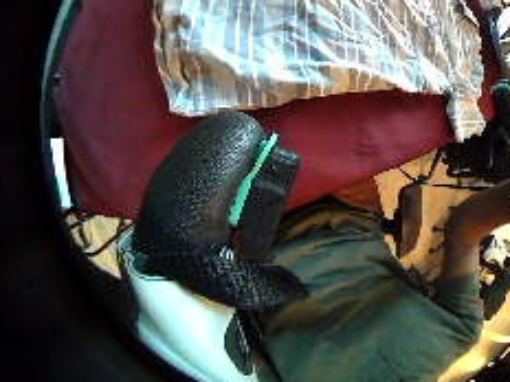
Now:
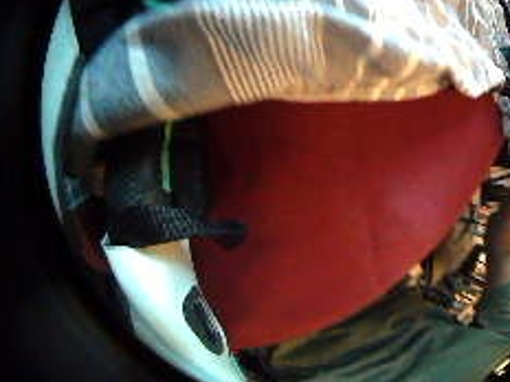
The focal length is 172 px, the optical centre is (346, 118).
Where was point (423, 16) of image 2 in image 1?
[392, 56]
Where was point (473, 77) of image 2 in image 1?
[415, 85]
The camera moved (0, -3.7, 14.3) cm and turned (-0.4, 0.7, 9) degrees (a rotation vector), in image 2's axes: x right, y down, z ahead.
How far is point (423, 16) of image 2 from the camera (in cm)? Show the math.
Match in image 1: (392, 56)
Lens distortion: too large to triangulate
Depth ≈ 8.9 cm
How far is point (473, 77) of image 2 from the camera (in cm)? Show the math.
Match in image 1: (415, 85)
Lens distortion: too large to triangulate
Depth ≈ 9.9 cm
